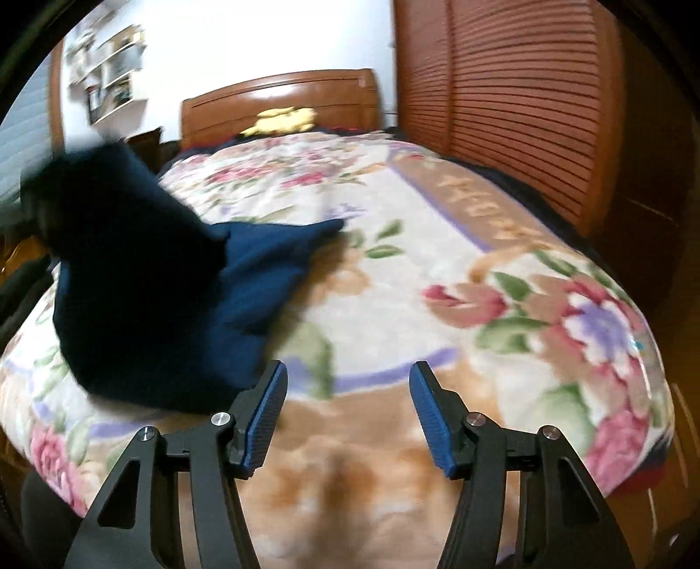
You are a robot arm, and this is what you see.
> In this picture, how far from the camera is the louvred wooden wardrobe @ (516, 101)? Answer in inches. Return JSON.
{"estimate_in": 16.2}
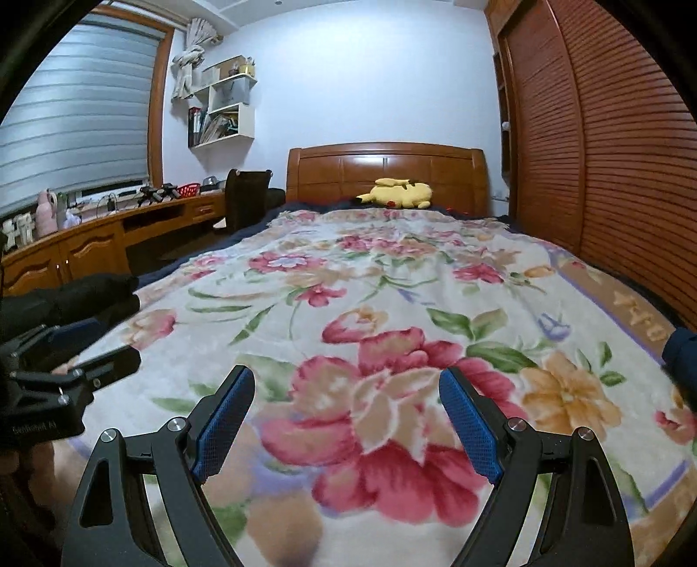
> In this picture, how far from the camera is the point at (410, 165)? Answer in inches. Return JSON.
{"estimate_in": 63.7}
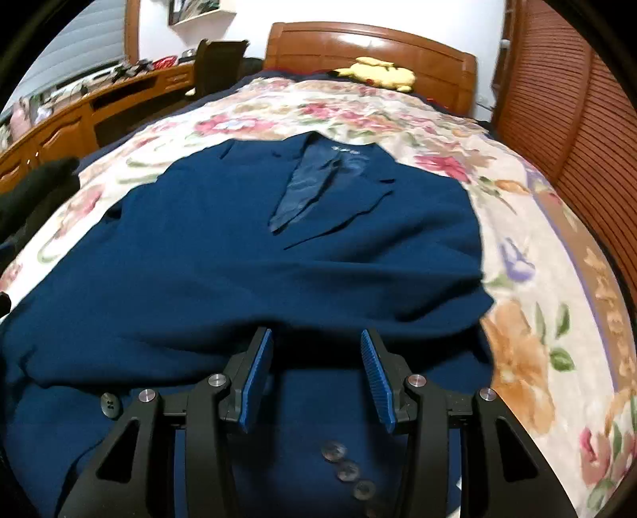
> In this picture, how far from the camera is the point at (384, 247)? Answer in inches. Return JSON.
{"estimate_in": 7.6}
